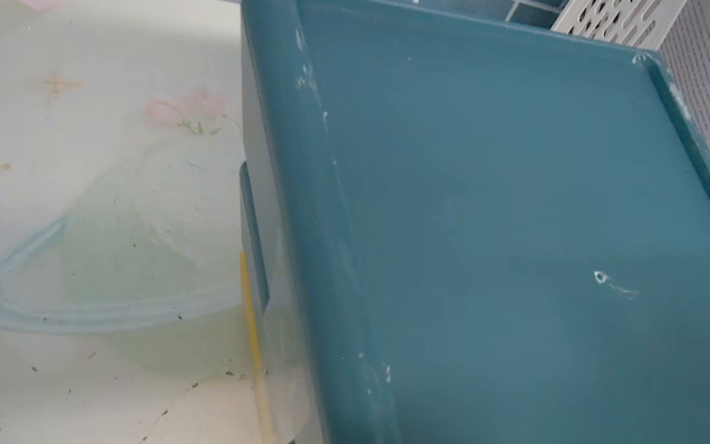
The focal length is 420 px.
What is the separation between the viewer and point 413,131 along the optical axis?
0.13 meters

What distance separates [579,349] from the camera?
108 mm

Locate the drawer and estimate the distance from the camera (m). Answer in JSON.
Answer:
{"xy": [563, 252], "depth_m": 0.124}

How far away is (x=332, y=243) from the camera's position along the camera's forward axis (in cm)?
10.1

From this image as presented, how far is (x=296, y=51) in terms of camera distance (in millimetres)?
130

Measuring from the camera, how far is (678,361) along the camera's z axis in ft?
0.38

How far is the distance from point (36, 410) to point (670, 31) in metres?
0.49

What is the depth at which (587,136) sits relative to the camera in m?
0.15

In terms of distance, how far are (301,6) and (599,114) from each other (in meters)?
0.12

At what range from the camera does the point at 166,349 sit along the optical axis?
1.004ft

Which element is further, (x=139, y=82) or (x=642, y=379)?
(x=139, y=82)

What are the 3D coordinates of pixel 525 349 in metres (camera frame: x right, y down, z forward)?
(0.046, 0.032, 0.104)

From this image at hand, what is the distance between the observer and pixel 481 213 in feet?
0.40

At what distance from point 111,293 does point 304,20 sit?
25.1cm

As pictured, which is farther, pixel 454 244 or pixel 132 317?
pixel 132 317

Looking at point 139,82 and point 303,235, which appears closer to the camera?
point 303,235

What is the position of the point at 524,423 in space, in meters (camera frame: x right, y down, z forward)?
(0.041, 0.046, 0.093)

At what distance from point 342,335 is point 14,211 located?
1.074ft
